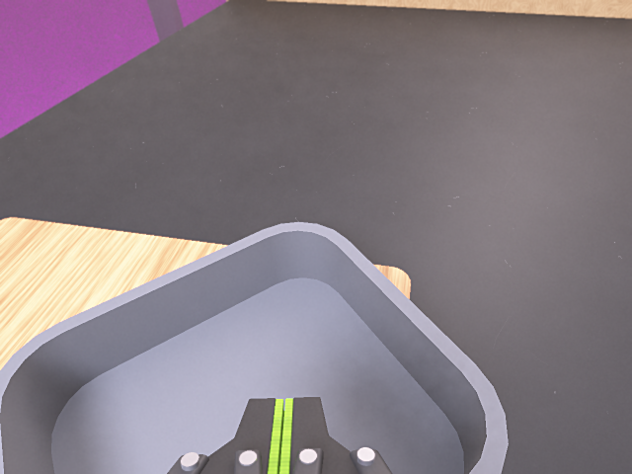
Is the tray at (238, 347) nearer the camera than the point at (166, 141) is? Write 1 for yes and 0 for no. 1
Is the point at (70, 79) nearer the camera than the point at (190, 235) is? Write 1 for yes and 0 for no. 0
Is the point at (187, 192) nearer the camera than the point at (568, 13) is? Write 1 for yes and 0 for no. 1
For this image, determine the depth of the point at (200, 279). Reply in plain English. Depth: 9.4in.
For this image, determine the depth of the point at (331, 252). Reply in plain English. I'd say 9.9in.
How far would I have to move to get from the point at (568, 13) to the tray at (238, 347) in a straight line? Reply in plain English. That's roughly 27.9in.
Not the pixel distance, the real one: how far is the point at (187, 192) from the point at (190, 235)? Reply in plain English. I'd say 2.3in.
